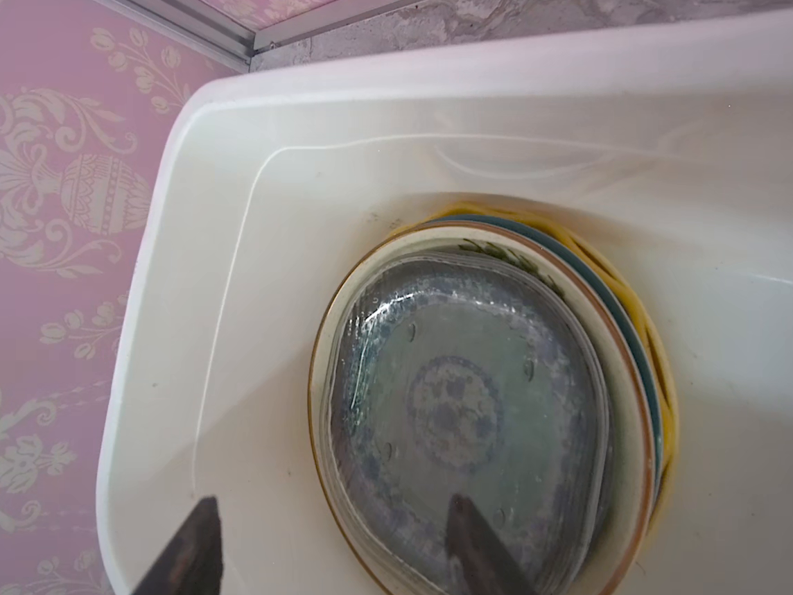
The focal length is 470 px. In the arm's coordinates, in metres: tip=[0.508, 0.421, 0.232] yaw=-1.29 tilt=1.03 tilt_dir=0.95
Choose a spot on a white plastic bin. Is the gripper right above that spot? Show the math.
White plastic bin: pixel (762, 154)
Going straight down, the gripper lands at: (582, 454)
Gap right in the picture ≈ 0.076 m
Gap up in the picture ≈ 0.068 m
Picture right, in the arm's axes = (cos(yaw), sin(yaw)) = (cos(-1.29), sin(-1.29)) = (0.277, -0.961)
Picture up, in the arm's axes = (-sin(yaw), cos(yaw)) = (0.961, 0.277)
Move = gap right * picture right + gap up * picture up = 0.076 * (0.277, -0.961) + 0.068 * (0.961, 0.277) = (0.086, -0.054) m
Target = tip + move = (0.508, 0.421) + (0.086, -0.054) = (0.594, 0.367) m
Distance to move = sqrt(0.086^2 + (-0.054)^2) = 0.102 m
Lined up (within 0.02 m)? 0.102 >= 0.02, so no
